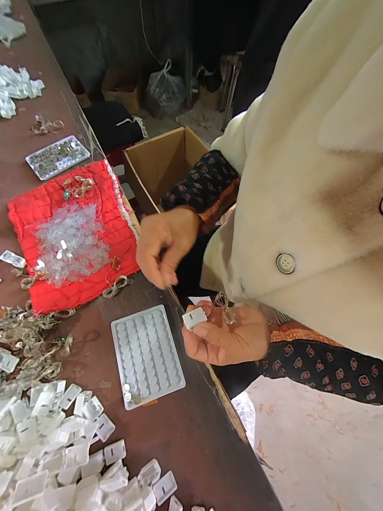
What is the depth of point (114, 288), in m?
0.318
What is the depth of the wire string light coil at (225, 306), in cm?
23.8
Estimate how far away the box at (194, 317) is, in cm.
21.5
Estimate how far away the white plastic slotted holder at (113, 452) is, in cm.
24.4
